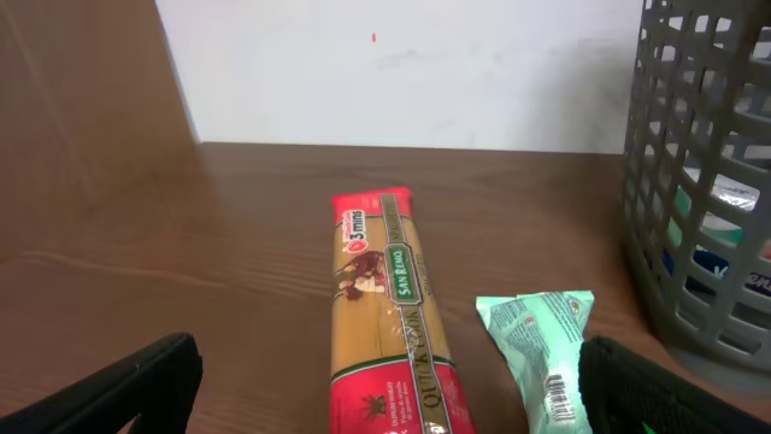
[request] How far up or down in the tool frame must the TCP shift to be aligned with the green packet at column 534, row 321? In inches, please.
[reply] down by 4.1
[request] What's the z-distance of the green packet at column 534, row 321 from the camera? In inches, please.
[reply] 10.3
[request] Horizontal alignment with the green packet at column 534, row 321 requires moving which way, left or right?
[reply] right
